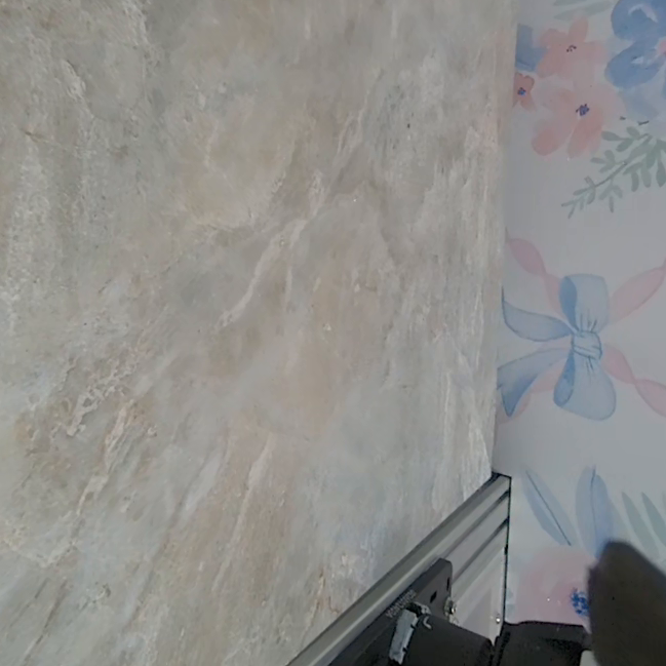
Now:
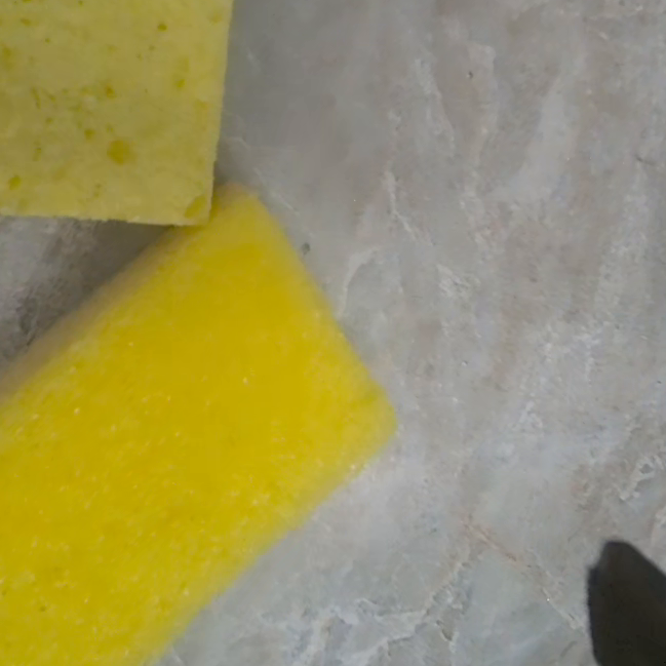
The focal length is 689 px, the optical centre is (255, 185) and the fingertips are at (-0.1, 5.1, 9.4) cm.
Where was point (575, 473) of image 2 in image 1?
[17, 421]
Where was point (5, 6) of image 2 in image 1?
out of view
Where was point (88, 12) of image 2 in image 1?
out of view
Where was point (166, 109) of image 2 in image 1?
out of view
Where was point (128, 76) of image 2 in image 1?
out of view
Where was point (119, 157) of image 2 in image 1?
out of view
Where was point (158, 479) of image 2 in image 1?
out of view
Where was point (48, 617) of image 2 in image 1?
out of view
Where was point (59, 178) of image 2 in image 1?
out of view
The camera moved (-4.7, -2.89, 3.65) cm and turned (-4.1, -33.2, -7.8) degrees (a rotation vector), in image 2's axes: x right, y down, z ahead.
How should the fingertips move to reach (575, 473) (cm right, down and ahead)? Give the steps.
Same point in image 1: (17, 421)
Lens distortion: small
With the camera's turn undone = (17, 421) rotated by (4.1, 33.2, 7.8) degrees = (403, 353)
Disparity in x = 403 - 575 = -172 px
Pixels from centre = 403 - 255 = 148 px
Depth = (focal length * move right - pixels from centre * move ahead) / disparity = (689 * (-4.7) - 148 * 3.65) / (-172) = (-3238.3 - 540.2) / (-172) = -3778.5 / (-172) = 22.0 cm
Right of the camera: about 10.2 cm
Down from the camera: about 8.6 cm
From the fingertips = (right, down, depth) - fingertips = (10.2, 8.6, 22.0) - (-0.1, 5.1, 9.4) = (10.3, 3.5, 12.6) cm
Would closing now pinch that exact spot? no
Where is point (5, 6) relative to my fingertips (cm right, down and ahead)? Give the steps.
Same point in image 1: out of view, so can't triangulate
Depth: about 12.6 cm
Right of the camera: about -4.6 cm
Down from the camera: about -3.1 cm
From the fingertips = (right, down, depth) - fingertips = (-4.6, -3.1, 12.6) - (-0.1, 5.1, 9.4) = (-4.5, -8.2, 3.2) cm
Would closing now pinch that exact spot? no
